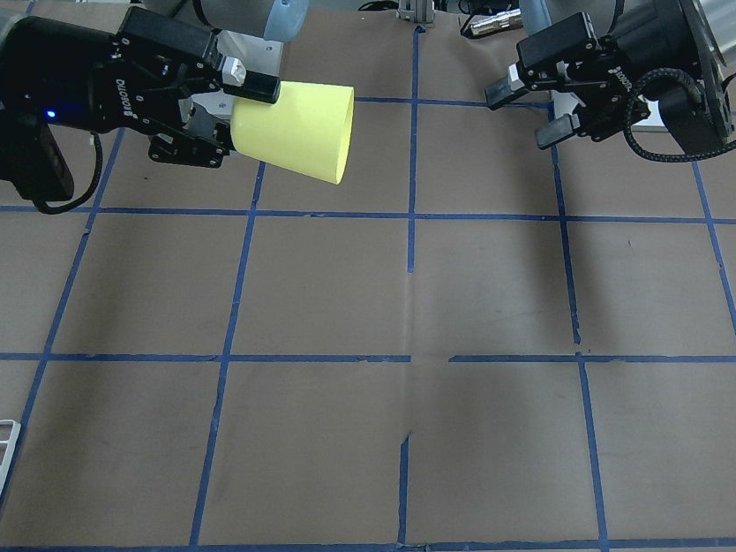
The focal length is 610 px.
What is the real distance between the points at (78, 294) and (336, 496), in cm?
47.4
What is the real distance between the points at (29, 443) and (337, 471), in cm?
38.8
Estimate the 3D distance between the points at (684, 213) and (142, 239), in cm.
84.4
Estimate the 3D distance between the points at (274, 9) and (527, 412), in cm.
67.8
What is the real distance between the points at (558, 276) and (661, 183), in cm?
26.4
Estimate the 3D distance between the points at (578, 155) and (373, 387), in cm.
52.1
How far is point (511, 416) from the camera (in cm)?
81.9
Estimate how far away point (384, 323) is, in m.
0.874
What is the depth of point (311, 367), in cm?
83.7
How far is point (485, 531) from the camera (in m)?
0.745
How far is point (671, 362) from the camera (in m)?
0.866
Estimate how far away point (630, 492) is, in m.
0.777
